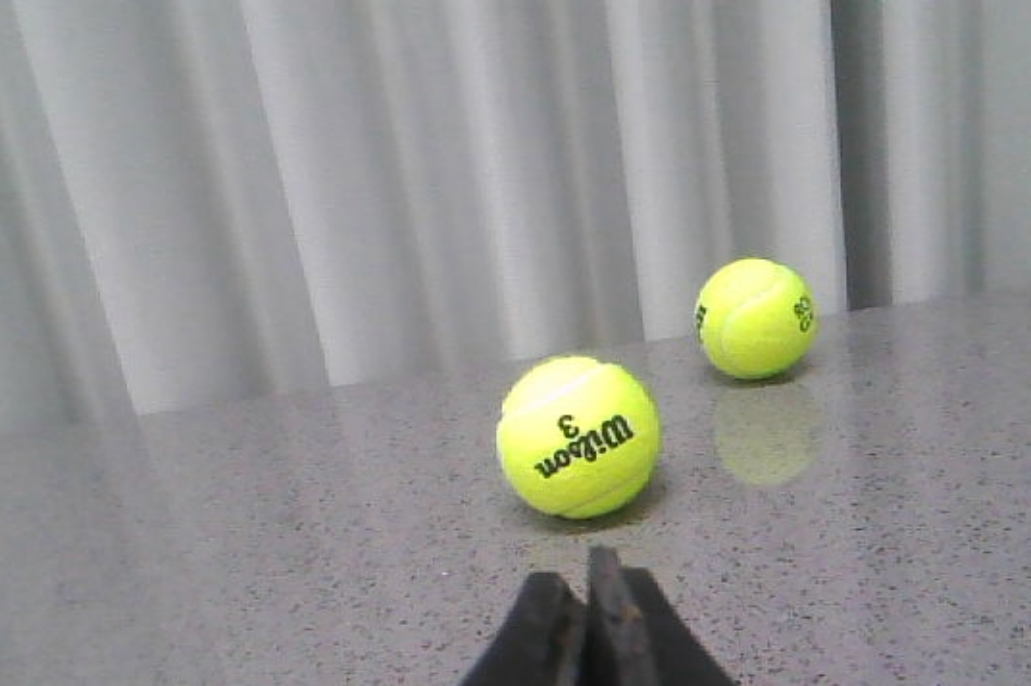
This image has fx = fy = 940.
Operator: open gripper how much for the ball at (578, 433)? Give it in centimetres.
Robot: 6.6 cm.
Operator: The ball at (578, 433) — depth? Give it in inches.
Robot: 14.4 in.
